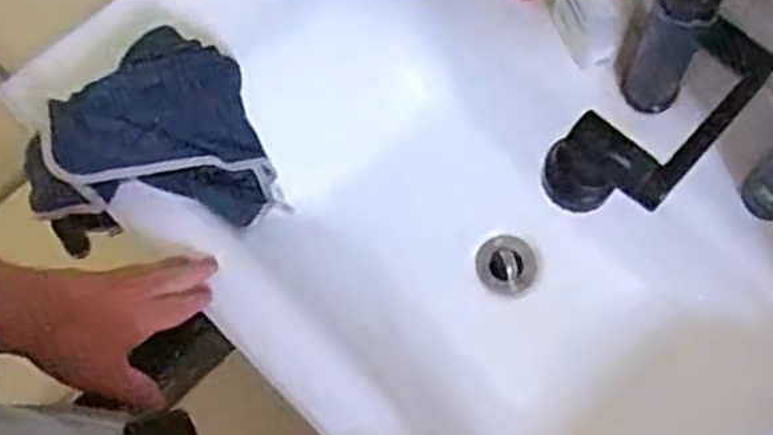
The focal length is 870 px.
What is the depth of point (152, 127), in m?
0.694
